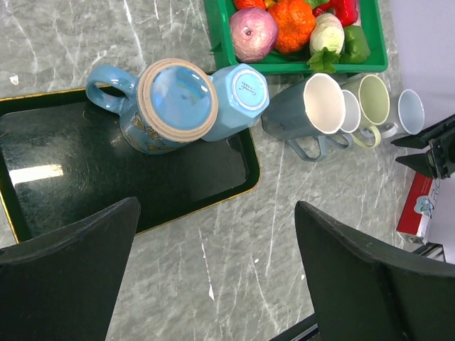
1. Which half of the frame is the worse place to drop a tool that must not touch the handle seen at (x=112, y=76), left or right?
left
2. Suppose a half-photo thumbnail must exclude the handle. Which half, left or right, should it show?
right
